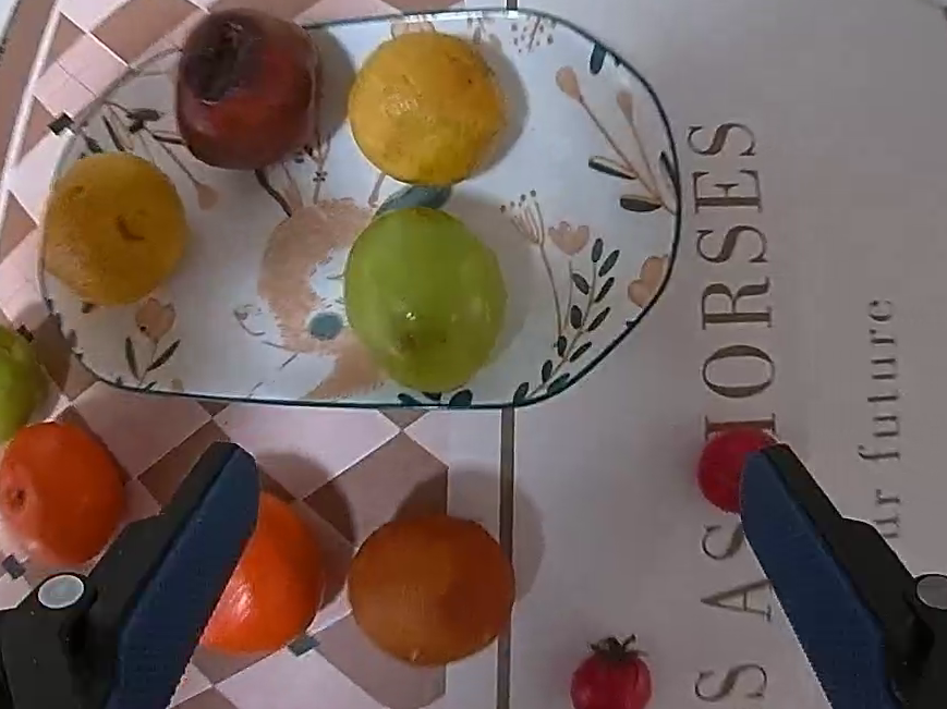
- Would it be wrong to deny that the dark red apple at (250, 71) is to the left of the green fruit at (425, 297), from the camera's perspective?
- Yes
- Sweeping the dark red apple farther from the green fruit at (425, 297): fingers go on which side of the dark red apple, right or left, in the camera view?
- Right
